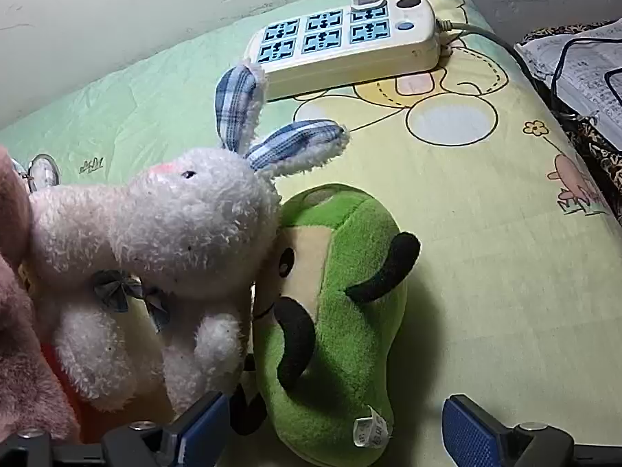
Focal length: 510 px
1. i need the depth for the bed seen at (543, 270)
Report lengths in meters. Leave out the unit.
0.271
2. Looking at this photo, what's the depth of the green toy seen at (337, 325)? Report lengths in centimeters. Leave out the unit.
21.1
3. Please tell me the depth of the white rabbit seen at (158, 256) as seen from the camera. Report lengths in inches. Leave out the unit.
7.7
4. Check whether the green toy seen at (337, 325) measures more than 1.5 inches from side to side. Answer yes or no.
yes
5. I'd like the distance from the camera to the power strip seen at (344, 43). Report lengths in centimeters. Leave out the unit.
39.8
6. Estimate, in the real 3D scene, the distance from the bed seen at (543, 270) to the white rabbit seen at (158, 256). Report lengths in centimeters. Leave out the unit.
20.0
